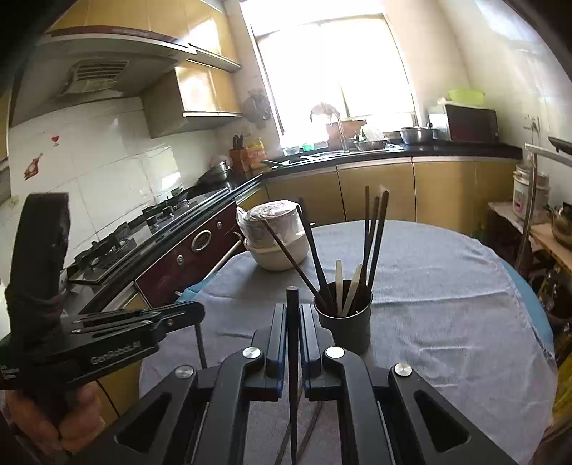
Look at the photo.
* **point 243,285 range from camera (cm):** 56
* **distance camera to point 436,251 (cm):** 47
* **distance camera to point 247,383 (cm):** 7
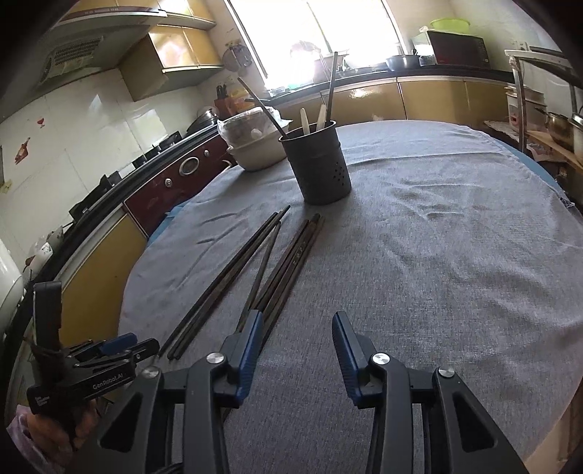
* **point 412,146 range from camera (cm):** 36
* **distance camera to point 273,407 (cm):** 13
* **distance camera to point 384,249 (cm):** 21
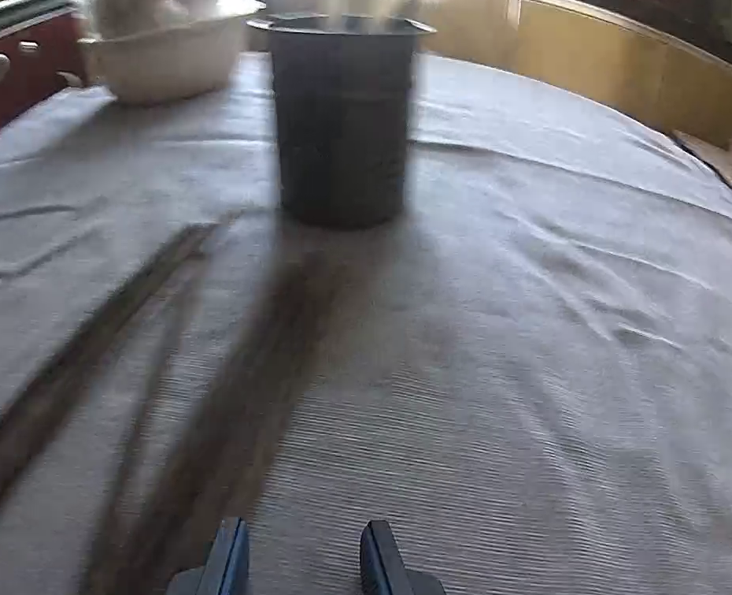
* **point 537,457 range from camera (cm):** 15
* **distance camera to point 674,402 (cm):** 17
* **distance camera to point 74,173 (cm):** 31
